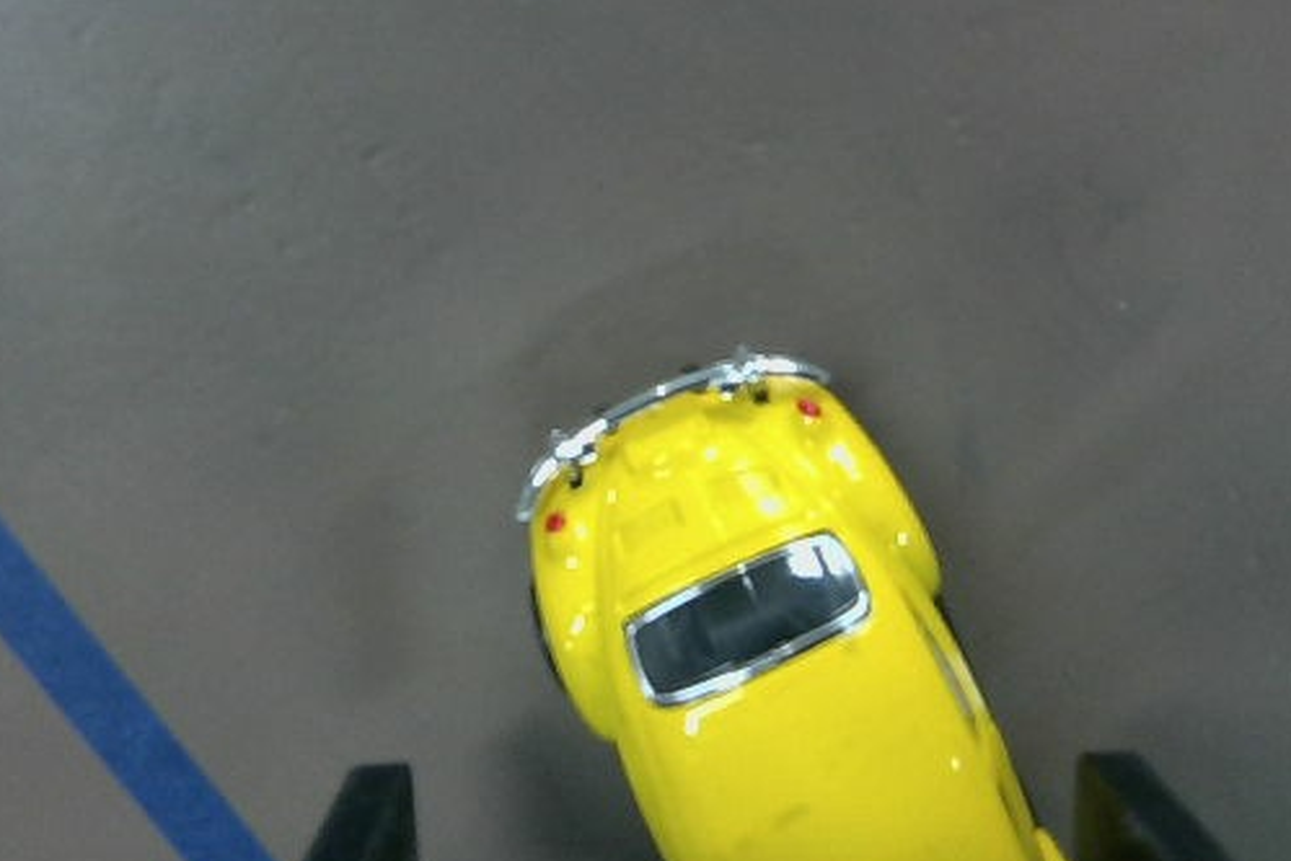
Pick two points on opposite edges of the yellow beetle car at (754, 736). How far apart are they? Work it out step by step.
Real size ~ 3.9 cm
Opposite edges: (632, 788), (959, 650)
Apparent size = sqrt((959 - 632)**2 + (788 - 650)**2) = 355 px
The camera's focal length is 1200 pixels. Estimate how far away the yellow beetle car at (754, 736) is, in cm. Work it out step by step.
Depth = focal length * real size / apparent size = 1200 * 3.9 / 355 = 13.2 cm
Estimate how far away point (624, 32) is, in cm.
15.0
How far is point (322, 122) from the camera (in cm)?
15.0
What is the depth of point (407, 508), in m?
0.158
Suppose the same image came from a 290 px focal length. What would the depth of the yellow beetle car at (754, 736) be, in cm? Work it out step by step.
Depth = focal length * real size / apparent size = 290 * 3.9 / 355 = 3.2 cm
